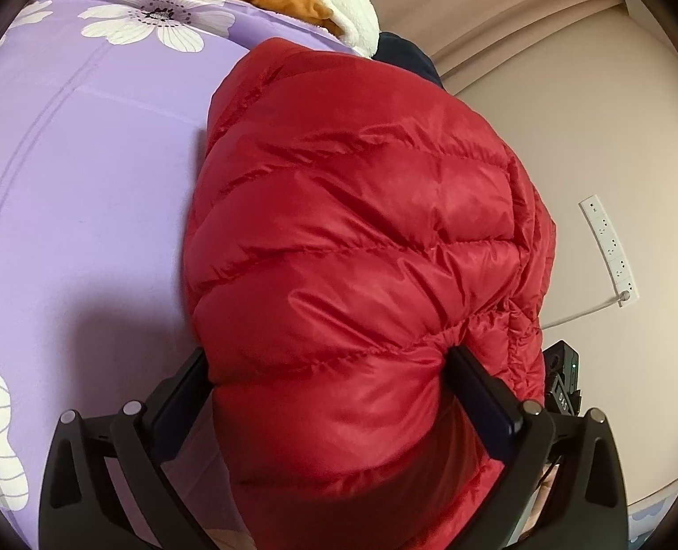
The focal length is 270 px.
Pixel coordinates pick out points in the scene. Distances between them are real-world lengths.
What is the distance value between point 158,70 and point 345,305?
23.6 cm

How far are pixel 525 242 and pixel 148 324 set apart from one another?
171 millimetres

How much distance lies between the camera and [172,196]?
0.130 metres

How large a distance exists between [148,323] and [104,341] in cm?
2.4

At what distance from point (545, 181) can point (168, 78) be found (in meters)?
1.217

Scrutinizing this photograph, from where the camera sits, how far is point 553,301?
829 mm

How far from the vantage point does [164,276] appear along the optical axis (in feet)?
0.377

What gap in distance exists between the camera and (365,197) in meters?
0.072

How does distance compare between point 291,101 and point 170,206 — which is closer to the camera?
point 291,101

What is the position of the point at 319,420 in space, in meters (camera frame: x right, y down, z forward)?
(-0.005, 0.038, 0.064)

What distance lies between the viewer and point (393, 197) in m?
0.073

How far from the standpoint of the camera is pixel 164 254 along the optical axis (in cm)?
11.8

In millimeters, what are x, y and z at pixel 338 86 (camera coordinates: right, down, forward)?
(0, -64, 77)

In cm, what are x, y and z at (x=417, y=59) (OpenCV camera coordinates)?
(13.7, -37.0, 34.9)

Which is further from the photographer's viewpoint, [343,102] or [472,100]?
[472,100]

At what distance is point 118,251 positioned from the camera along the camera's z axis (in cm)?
9.8

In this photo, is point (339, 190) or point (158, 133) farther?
point (158, 133)

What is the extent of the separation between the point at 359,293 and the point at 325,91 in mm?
69

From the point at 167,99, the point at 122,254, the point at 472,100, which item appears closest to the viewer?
the point at 122,254

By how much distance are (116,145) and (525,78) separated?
59.41 inches

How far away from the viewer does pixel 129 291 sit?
0.320 feet

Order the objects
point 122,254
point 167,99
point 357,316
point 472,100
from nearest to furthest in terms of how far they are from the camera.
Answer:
point 357,316
point 122,254
point 167,99
point 472,100

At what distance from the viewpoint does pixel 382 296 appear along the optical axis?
7.1cm
